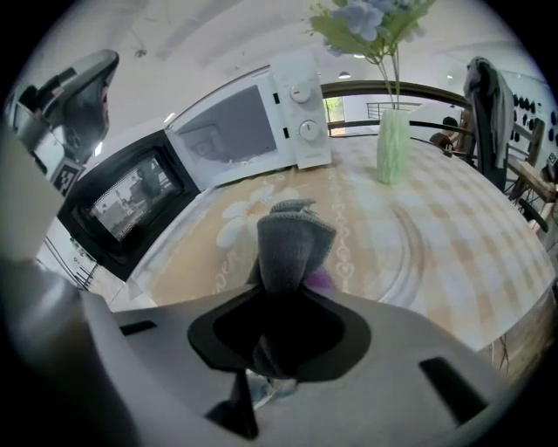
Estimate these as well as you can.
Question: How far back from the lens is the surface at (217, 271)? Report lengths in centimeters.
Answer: 16.2 cm

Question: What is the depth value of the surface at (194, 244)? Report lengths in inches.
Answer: 8.7 in

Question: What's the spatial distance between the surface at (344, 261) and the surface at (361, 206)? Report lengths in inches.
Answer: 3.8 in

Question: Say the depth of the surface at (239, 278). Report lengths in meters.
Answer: 0.146 m

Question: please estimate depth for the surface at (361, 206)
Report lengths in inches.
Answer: 6.9 in

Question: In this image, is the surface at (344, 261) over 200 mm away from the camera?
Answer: nope

